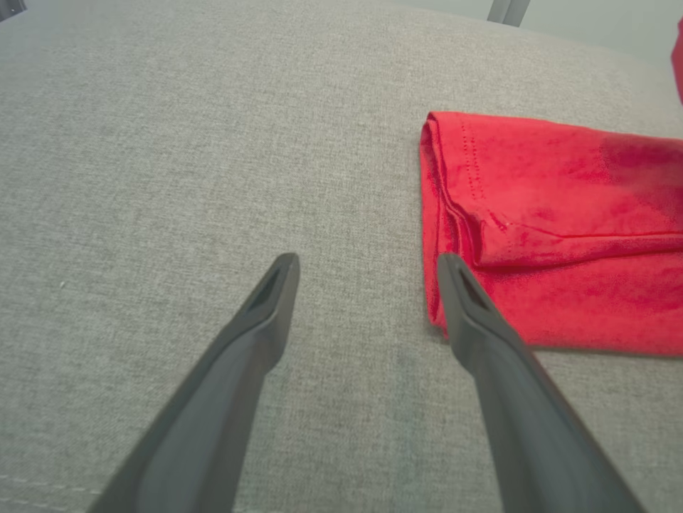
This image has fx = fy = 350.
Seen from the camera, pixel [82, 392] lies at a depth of 123 mm.
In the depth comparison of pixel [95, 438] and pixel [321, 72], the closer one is pixel [95, 438].
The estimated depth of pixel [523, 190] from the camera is 158 mm.
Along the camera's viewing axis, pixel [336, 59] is 244 mm out.
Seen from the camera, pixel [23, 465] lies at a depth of 114 mm.
